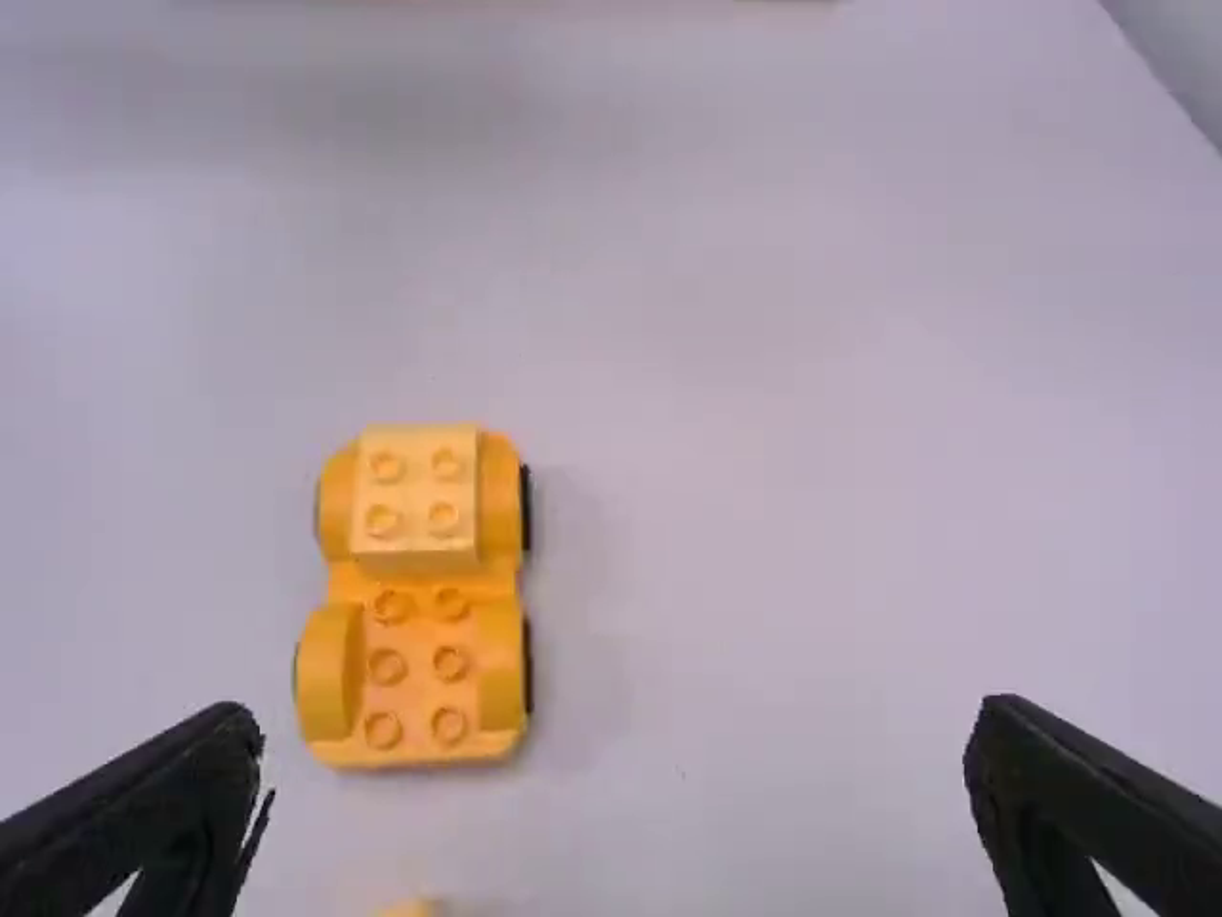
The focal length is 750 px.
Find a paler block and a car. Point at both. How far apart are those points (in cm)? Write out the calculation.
Paler block: at (415, 522), depth ≈ 19.4 cm
Car: at (422, 669), depth ≈ 19.3 cm
Difference across the image ≈ 3.8 cm
Depth difference = 19.4 − 19.3 = 0.1 cm
Straight-line distance = √(difference across the image² + depth difference²) = √(3.8² + 0.1²) = 3.8 cm
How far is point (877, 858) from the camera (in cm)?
19.9
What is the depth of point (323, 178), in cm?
31.0
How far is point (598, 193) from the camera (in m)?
0.32
